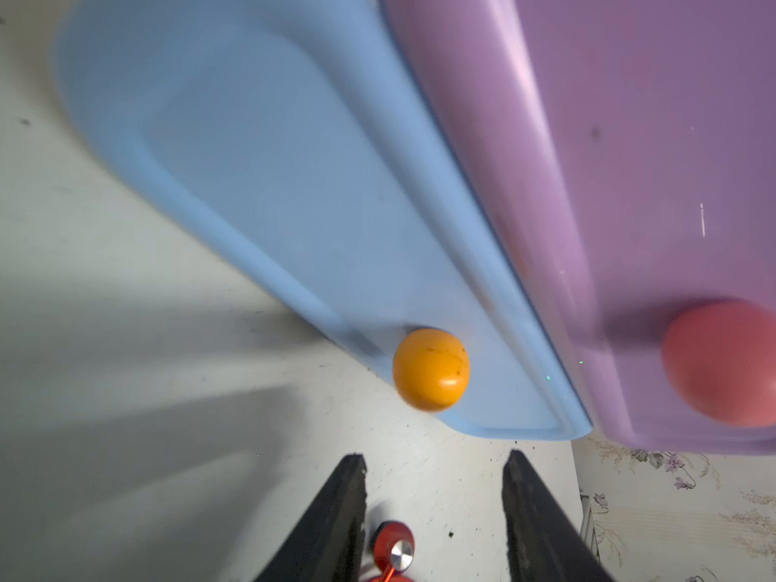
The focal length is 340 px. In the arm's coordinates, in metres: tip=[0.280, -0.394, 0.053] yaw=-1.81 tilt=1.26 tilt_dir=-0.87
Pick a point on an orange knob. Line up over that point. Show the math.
Orange knob: pixel (430, 364)
Spot straight below the gripper: (323, 462)
Offset right in the image ≈ -0.009 m, ignoring height (the point only appears right of the landing spot because of the viewpoint)
Offset up in the image ≈ 0.026 m
Image right, in the arm's axes = (cos(yaw), sin(yaw)) = (cos(-1.81), sin(-1.81)) = (-0.237, -0.972)
Image up, in the arm's axes = (-sin(yaw), cos(yaw)) = (0.972, -0.237)
Move = offset right * image right + offset up * image up = -0.009 * (-0.237, -0.972) + 0.026 * (0.972, -0.237) = (0.027, 0.003) m
Target = tip + move = (0.280, -0.394) + (0.027, 0.003) = (0.307, -0.391) m
Distance to move = sqrt(0.027^2 + 0.003^2) = 0.027 m
Already lined up (within 0.02 m)? 0.027 >= 0.02, so no
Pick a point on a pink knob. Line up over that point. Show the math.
Pink knob: pixel (736, 358)
Spot straight below the gripper: (323, 462)
Offset right in the image ≈ -0.010 m, ignoring height (the point only appears right of the landing spot because of the viewpoint)
Offset up in the image ≈ 0.020 m
Image right, in the arm's axes = (cos(yaw), sin(yaw)) = (cos(-1.81), sin(-1.81)) = (-0.237, -0.972)
Image up, in the arm's axes = (-sin(yaw), cos(yaw)) = (0.972, -0.237)
Move = offset right * image right + offset up * image up = -0.010 * (-0.237, -0.972) + 0.020 * (0.972, -0.237) = (0.022, 0.005) m
Target = tip + move = (0.280, -0.394) + (0.022, 0.005) = (0.302, -0.389) m
Distance to move = sqrt(0.022^2 + 0.005^2) = 0.023 m
Already lined up (within 0.02 m)? 0.023 >= 0.02, so no
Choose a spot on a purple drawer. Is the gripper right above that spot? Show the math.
Purple drawer: pixel (685, 129)
Spot straight below the gripper: (323, 462)
Offset right in the image ≈ -0.042 m, ignoring height (the point only appears right of the landing spot because of the viewpoint)
Offset up in the image ≈ 0.047 m
Image right, in the arm's axes = (cos(yaw), sin(yaw)) = (cos(-1.81), sin(-1.81)) = (-0.237, -0.972)
Image up, in the arm's axes = (-sin(yaw), cos(yaw)) = (0.972, -0.237)
Move = offset right * image right + offset up * image up = -0.042 * (-0.237, -0.972) + 0.047 * (0.972, -0.237) = (0.056, 0.030) m
Target = tip + move = (0.280, -0.394) + (0.056, 0.030) = (0.336, -0.364) m
Distance to move = sqrt(0.056^2 + 0.030^2) = 0.064 m
Lined up (within 0.02 m)? 0.064 >= 0.02, so no
